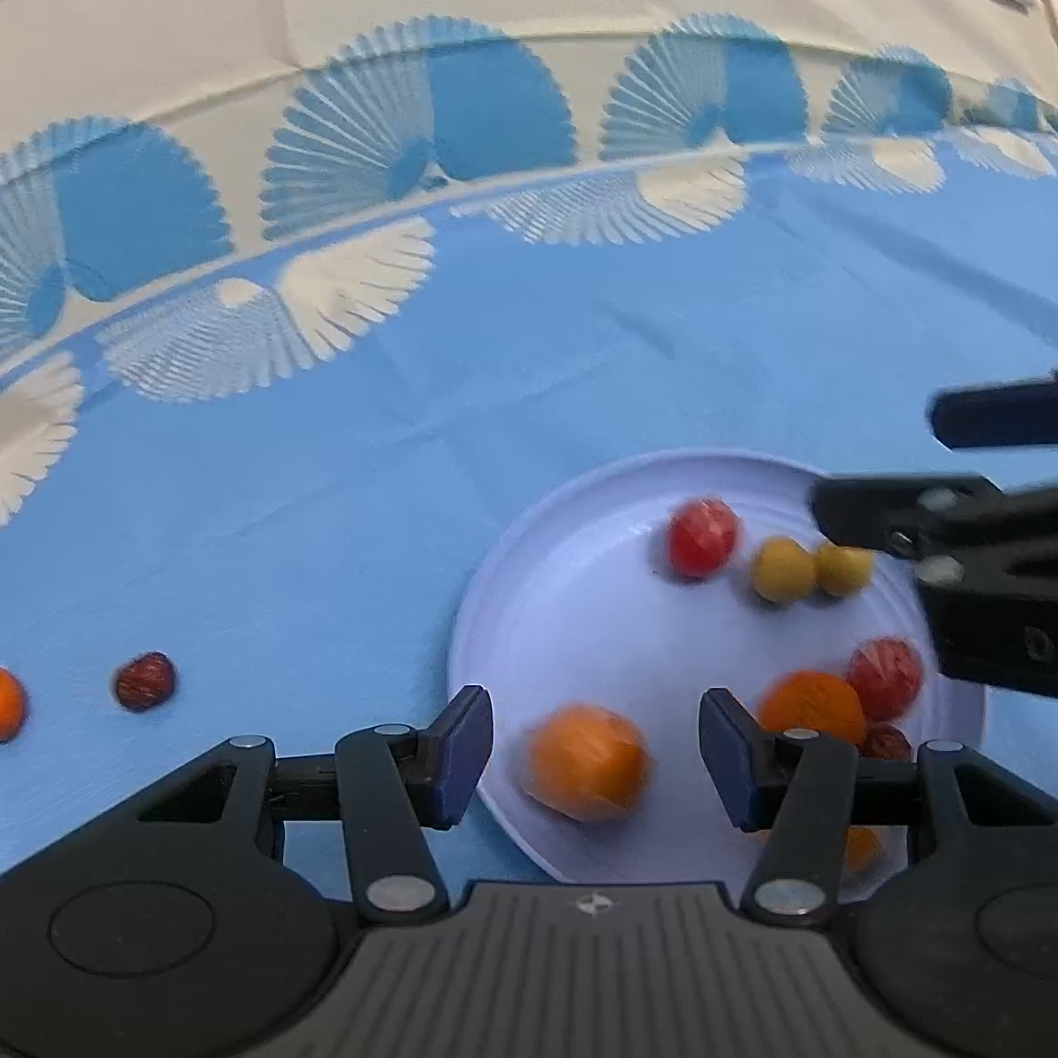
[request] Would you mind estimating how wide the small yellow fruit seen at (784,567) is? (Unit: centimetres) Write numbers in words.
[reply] Three centimetres.
